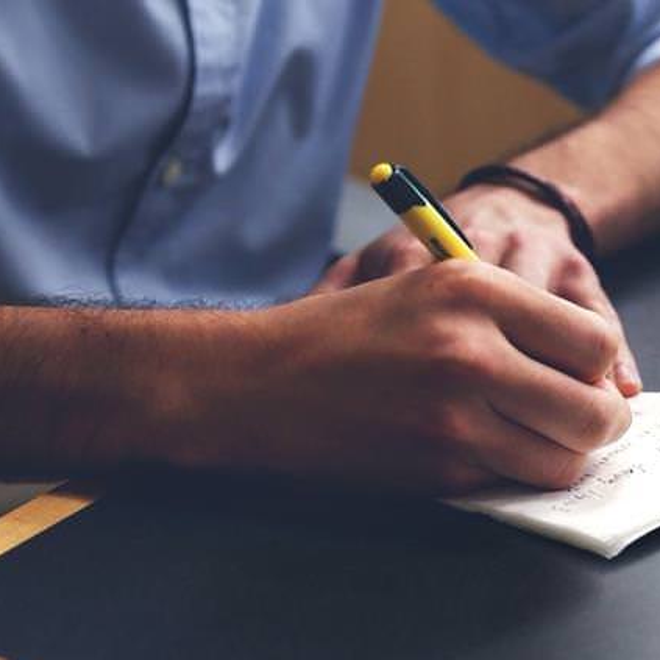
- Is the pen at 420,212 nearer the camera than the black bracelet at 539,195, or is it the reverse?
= pen
